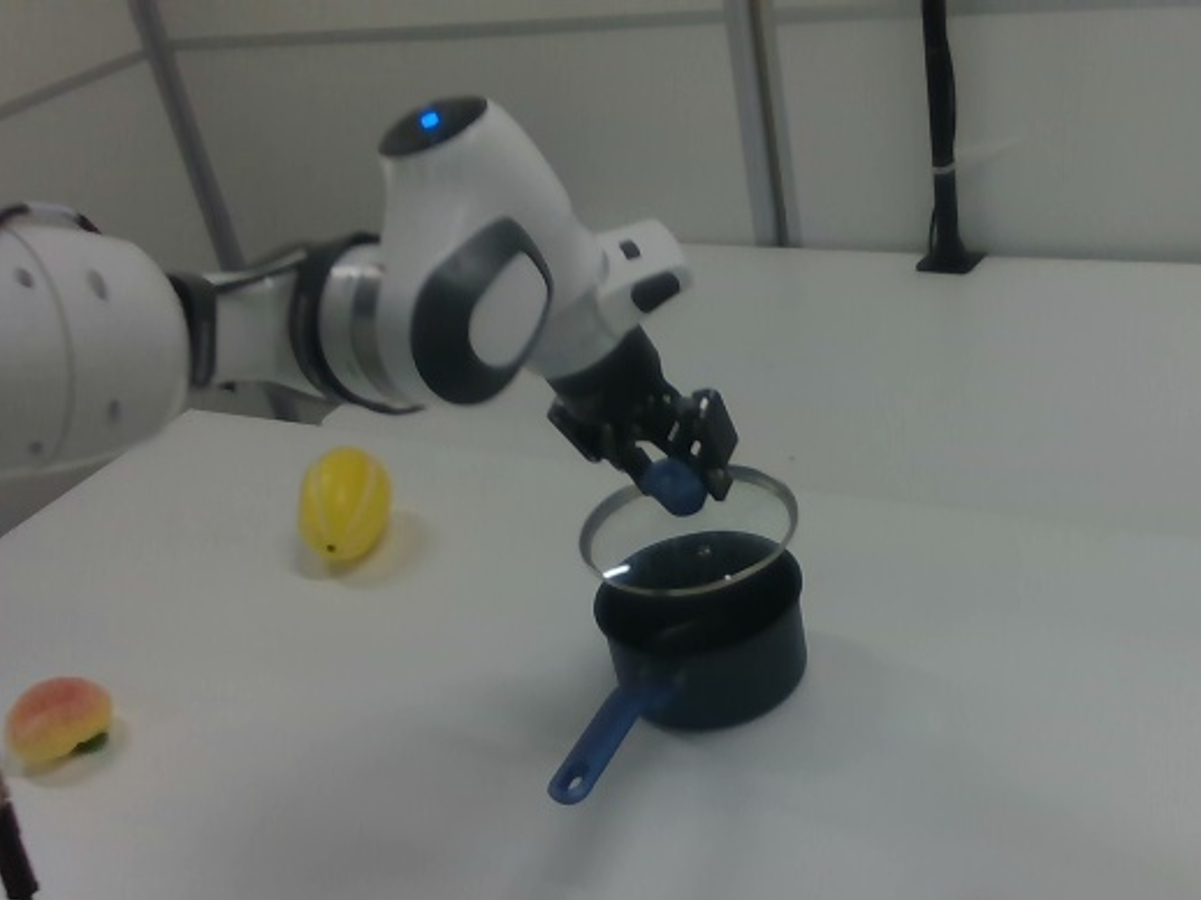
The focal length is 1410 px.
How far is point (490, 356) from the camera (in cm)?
79.9
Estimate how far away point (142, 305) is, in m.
0.614
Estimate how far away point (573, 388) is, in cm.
93.3
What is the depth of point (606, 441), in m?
1.018
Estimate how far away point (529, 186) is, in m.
0.825
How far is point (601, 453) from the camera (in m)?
1.054
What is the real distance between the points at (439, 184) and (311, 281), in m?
0.098
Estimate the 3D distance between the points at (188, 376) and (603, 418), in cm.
34.7
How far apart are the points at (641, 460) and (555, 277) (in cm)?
23.0
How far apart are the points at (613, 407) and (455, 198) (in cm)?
19.8
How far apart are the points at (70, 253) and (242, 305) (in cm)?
20.4
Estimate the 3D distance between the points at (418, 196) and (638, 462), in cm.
32.1
